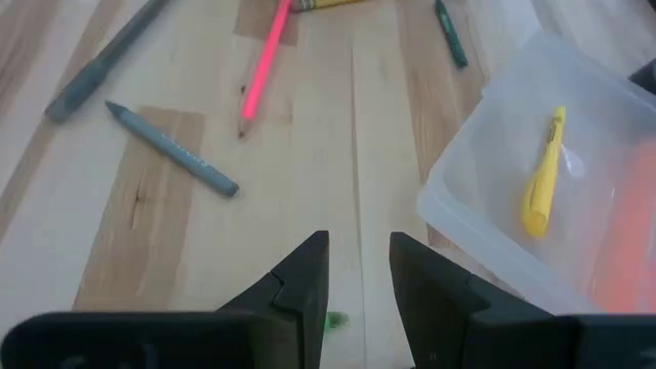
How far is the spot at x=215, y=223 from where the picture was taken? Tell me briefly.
The spot at x=215, y=223 is at a depth of 17 centimeters.
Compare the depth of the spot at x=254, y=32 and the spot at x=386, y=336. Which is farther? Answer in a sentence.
Of the spot at x=254, y=32 and the spot at x=386, y=336, the more remote from the camera is the spot at x=254, y=32.
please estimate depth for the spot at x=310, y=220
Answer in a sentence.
The spot at x=310, y=220 lies at roughly 19 centimeters from the camera.
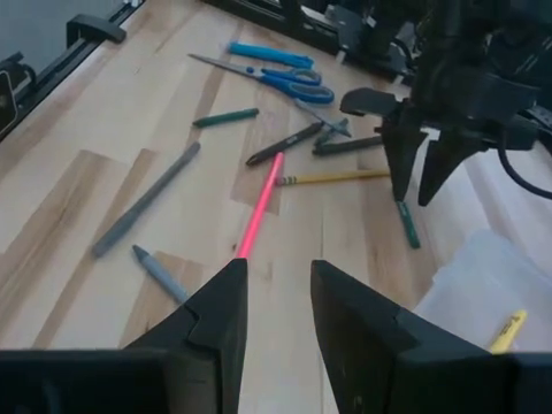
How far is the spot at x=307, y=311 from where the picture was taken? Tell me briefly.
The spot at x=307, y=311 is at a depth of 28 centimeters.
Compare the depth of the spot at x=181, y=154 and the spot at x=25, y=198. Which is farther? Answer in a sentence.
Of the spot at x=181, y=154 and the spot at x=25, y=198, the more remote from the camera is the spot at x=181, y=154.
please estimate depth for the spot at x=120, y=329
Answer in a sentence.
The spot at x=120, y=329 lies at roughly 22 centimeters from the camera.
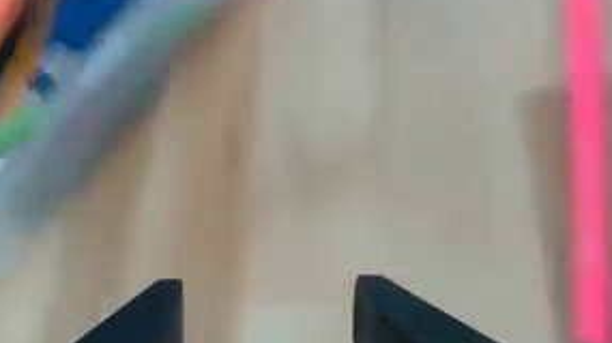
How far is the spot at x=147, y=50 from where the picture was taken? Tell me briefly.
The spot at x=147, y=50 is at a depth of 28 centimeters.
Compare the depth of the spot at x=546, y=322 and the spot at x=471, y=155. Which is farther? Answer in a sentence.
Of the spot at x=546, y=322 and the spot at x=471, y=155, the more remote from the camera is the spot at x=471, y=155.
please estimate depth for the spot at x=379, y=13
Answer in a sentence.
The spot at x=379, y=13 lies at roughly 26 centimeters from the camera.
